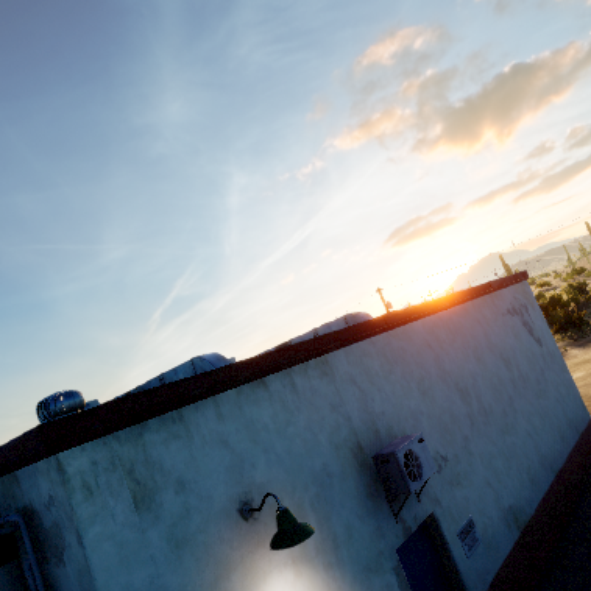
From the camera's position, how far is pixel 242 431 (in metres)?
5.29

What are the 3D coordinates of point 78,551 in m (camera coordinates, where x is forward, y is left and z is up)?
(3.81, 1.74, -2.06)

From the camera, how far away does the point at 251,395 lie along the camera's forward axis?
558 cm

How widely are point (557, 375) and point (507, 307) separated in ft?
8.01

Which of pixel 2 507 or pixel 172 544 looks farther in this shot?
pixel 2 507

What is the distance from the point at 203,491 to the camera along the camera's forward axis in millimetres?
4680

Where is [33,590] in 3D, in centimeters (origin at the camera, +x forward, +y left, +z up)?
(425, 236, -266)

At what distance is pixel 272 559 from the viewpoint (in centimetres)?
495

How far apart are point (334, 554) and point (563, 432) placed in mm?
8616

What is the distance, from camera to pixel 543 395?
470 inches

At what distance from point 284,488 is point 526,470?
6.45 metres

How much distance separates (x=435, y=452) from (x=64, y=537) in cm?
562

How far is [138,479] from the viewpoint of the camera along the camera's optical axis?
4.27 m

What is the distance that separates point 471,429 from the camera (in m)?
8.89

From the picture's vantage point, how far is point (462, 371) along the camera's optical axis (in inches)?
373

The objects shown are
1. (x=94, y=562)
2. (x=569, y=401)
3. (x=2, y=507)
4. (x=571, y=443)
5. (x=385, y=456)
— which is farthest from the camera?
(x=569, y=401)

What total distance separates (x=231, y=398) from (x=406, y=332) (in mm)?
4113

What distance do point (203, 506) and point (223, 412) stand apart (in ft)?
3.16

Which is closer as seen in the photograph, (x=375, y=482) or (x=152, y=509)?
(x=152, y=509)

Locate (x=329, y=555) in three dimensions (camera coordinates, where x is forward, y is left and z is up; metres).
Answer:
(5.50, -0.37, -2.92)

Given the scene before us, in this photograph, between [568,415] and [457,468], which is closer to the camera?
[457,468]

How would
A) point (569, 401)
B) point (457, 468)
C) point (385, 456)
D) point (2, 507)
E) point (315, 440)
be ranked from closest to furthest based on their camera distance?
point (2, 507) < point (315, 440) < point (385, 456) < point (457, 468) < point (569, 401)

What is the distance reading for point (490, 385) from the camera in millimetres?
10101
